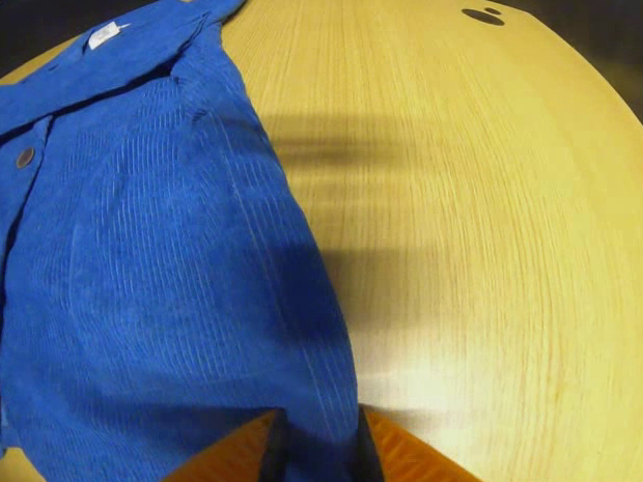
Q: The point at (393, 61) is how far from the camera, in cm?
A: 23.1
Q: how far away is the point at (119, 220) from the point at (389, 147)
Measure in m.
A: 0.162
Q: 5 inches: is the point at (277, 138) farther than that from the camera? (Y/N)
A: Y.
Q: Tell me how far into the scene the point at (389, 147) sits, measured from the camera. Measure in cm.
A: 19.1
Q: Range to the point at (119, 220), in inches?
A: 6.3
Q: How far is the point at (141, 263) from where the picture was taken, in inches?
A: 6.0
